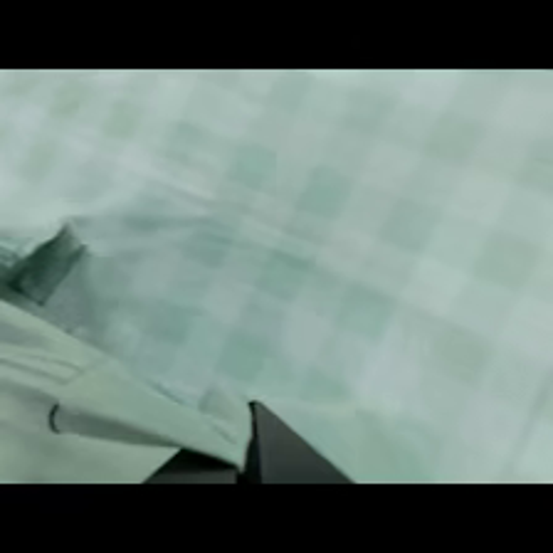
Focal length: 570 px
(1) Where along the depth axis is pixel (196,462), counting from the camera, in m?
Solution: It's 0.142 metres away.
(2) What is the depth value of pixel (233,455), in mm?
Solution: I'd estimate 157 millimetres.
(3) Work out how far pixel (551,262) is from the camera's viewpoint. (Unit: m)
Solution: 0.382 metres or so.
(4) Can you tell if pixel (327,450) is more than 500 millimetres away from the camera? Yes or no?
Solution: no
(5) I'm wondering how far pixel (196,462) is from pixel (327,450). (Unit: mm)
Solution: Just about 275 millimetres.
